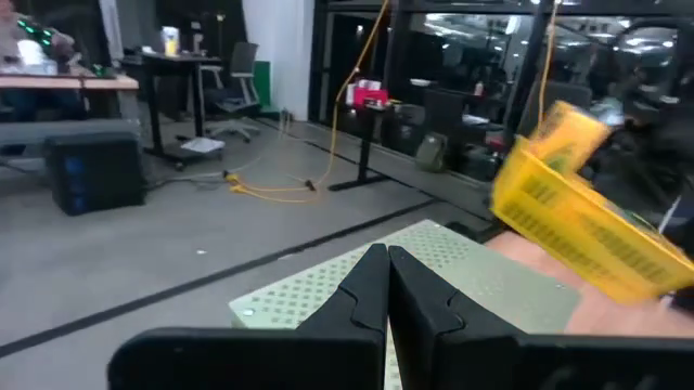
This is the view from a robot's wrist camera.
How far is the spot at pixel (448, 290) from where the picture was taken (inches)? about 2.9in
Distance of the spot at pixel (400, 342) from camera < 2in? no
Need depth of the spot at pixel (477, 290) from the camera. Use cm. about 34.2cm
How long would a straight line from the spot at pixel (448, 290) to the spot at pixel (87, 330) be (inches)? about 56.0in
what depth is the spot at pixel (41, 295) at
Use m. about 1.238m
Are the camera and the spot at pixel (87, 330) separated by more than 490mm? yes
